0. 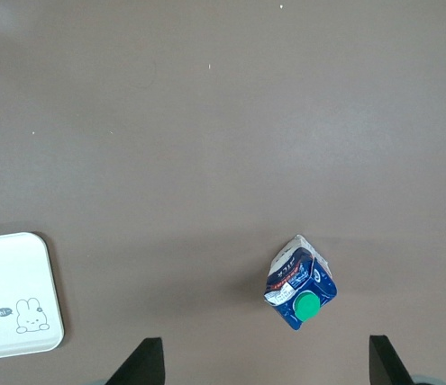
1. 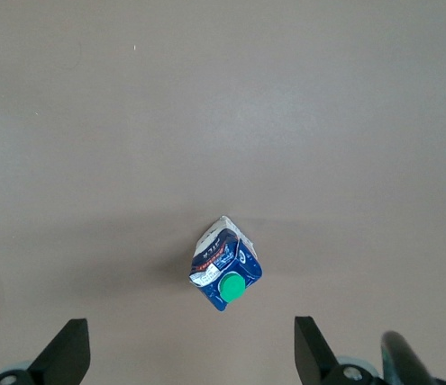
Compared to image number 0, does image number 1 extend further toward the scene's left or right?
Right.
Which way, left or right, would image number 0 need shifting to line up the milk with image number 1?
Left.
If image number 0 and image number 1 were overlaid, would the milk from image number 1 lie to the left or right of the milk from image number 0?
Left.
